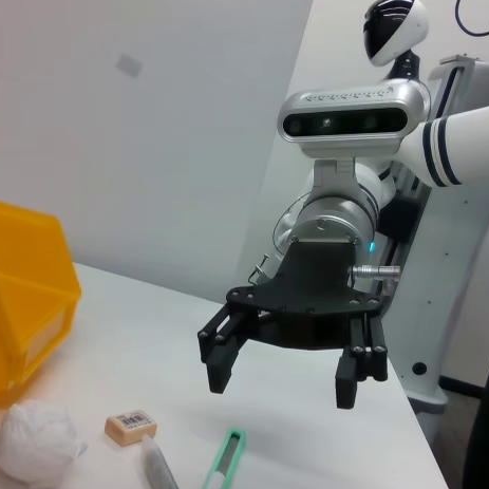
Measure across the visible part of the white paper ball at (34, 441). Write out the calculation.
Actual size ≈ 4.8 cm
Edges: (1, 425), (73, 461)
Size in pixels = √((73 - 1)² + (461 - 425)²) = 80 px
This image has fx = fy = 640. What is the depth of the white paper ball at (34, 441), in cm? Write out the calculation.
Depth = focal length · actual size / size in pixels = 640 · 4.8 / 80 = 38.4 cm
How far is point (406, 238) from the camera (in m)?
2.02
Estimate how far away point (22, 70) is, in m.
0.83
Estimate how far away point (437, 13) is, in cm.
246.0
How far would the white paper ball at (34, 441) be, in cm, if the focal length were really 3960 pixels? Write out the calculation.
Depth = focal length · actual size / size in pixels = 3960 · 4.8 / 80 = 237.6 cm
